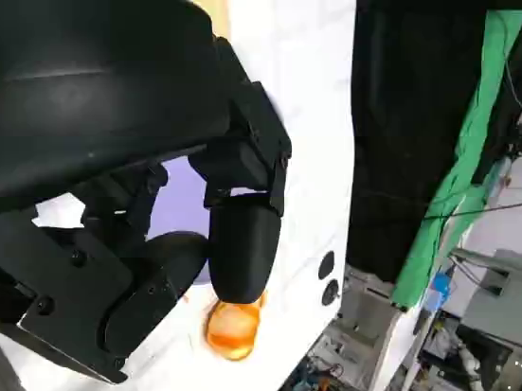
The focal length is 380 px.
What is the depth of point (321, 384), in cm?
278.2
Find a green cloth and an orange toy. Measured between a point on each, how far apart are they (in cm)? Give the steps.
Green cloth: pixel (459, 160), depth ~ 83.5 cm
Orange toy: pixel (234, 328), depth ~ 43.8 cm
Difference across the image ~ 57.4 cm
Depth difference = 83.5 - 43.8 = 39.7 cm
Distance = sqrt(difference across the image**2 + depth difference**2) = sqrt(57.4**2 + 39.7**2) = 69.8 cm
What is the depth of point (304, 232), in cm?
57.6
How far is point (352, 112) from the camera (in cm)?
91.8
